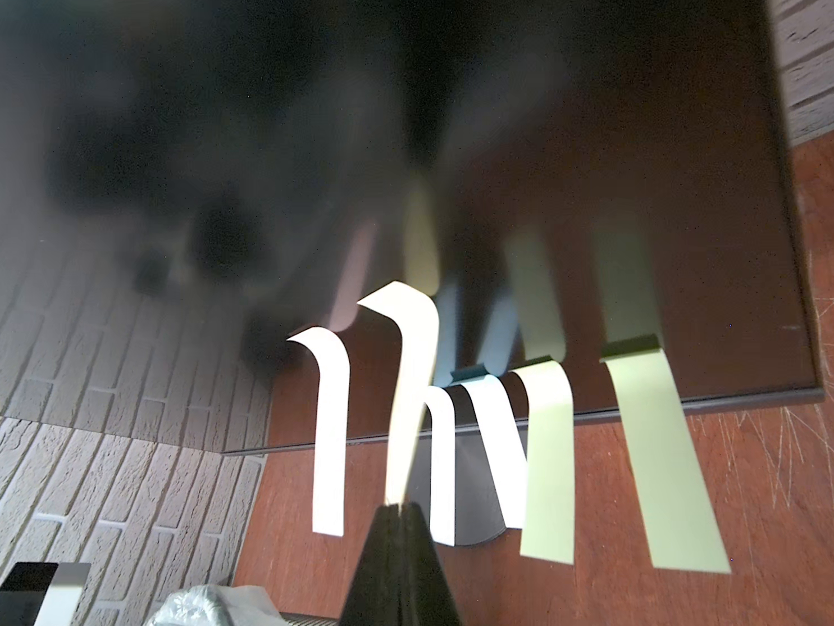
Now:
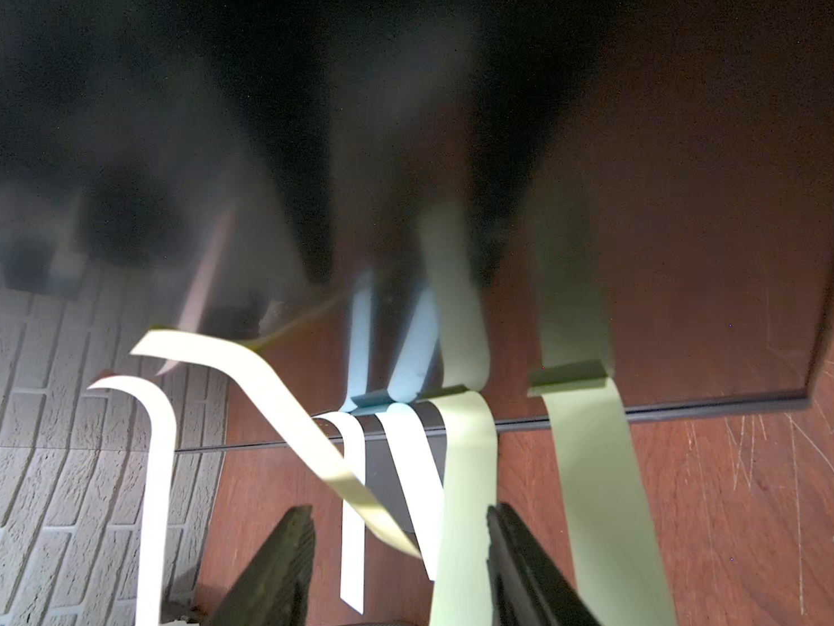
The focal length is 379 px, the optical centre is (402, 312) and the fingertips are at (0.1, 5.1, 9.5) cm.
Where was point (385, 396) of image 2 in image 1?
[478, 369]
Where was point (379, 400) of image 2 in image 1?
[473, 373]
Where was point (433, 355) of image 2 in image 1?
[515, 336]
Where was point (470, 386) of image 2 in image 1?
[553, 356]
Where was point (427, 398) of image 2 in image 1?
[514, 369]
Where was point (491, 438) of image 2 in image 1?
[570, 401]
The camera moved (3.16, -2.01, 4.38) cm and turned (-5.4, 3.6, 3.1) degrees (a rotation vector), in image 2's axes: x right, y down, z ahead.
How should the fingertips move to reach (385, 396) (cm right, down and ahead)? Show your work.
Match in image 1: (478, 369)
Lens distortion: small
Corrected for the turn = (478, 369) rotated by (5.4, -3.6, -3.1) degrees = (455, 329)
Shift in x = 455 - 385 = 70 px
Pixels from centre = 455 - 402 = 53 px
Depth = (focal length * move right - pixels from centre * move ahead) / shift = (379 * 3.16 - 53 * 4.38) / 70 = (1197.64 - 232.14) / 70 = 965.5 / 70 = 13.8 cm
Right of the camera: about -0.6 cm
Down from the camera: about 2.8 cm
Offset = (right, down, depth) - fingertips = (-0.6, 2.8, 13.8) - (0.1, 5.1, 9.5) = (-0.7, -2.3, 4.3) cm
Between the fingers? no
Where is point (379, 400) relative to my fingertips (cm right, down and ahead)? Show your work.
Match in image 1: (473, 373)
Lens distortion: small
Corrected for the turn = (473, 373) rotated by (5.4, -3.6, -3.1) degrees = (450, 333)
Shift in x = 450 - 379 = 71 px
Pixels from centre = 450 - 402 = 48 px
Depth = (focal length * move right - pixels from centre * move ahead) / shift = (379 * 3.16 - 48 * 4.38) / 71 = (1197.64 - 210.24) / 71 = 987.4 / 71 = 13.9 cm
Right of the camera: about -0.8 cm
Down from the camera: about 3.0 cm
Offset = (right, down, depth) - fingertips = (-0.8, 3.0, 13.9) - (0.1, 5.1, 9.5) = (-0.9, -2.1, 4.4) cm
Between the fingers? no
